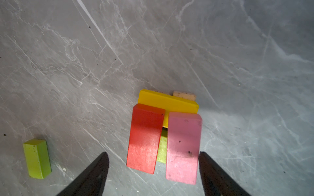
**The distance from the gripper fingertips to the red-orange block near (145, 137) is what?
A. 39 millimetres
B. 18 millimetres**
B. 18 millimetres

